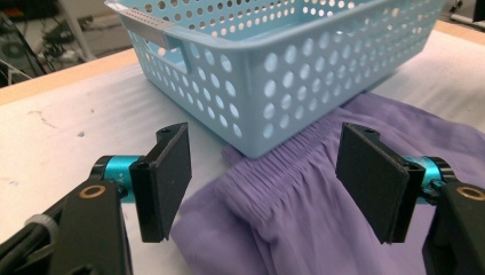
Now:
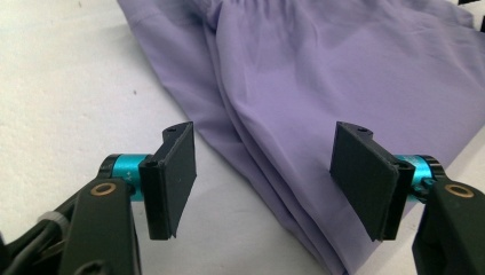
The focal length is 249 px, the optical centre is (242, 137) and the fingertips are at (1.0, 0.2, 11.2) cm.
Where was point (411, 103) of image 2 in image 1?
out of view
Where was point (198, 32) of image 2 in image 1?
[245, 237]
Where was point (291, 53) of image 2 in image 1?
[346, 247]
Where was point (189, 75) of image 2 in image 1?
out of view
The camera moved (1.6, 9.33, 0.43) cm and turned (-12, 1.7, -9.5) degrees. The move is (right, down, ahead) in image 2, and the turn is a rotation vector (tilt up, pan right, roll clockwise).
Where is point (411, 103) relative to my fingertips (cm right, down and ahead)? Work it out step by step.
Match in image 1: out of view, so can't triangulate
Depth: about 14.1 cm
Right of the camera = (x - centre x) * depth / focal length = (411 - 242) * 14.1 / 249 = 9.6 cm
Down from the camera = (y - centre y) * depth / focal length = (103 - 137) * 14.1 / 249 = -1.9 cm
Offset = (right, down, depth) - fingertips = (9.6, -1.9, 14.1) - (1.0, 0.2, 11.2) = (8.6, -2.1, 2.9) cm
If I closed now, would that point be between the fingertips? no
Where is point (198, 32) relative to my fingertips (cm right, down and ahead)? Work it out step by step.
Match in image 1: (245, 237)
Lens distortion: small
Without the rotation = (245, 237) rotated by (12, -1.7, 9.5) degrees = (226, 179)
Shift in y = 179 - 32 = 147 px
Pixels from centre = 179 - 137 = 42 px
Depth = (focal length * move down - pixels from centre * move ahead) / shift = (249 * 9.33 - 42 * 0.43) / 147 = (2323.17 - 18.06) / 147 = 2305.11 / 147 = 15.7 cm
Right of the camera = (x - centre x) * depth / focal length = (198 - 242) * 15.7 / 249 = -2.8 cm
Down from the camera = (y - centre y) * depth / focal length = (32 - 137) * 15.7 / 249 = -6.6 cm
Offset = (right, down, depth) - fingertips = (-2.8, -6.6, 15.7) - (1.0, 0.2, 11.2) = (-3.8, -6.8, 4.5) cm
If I closed now, would that point be between the fingertips? no
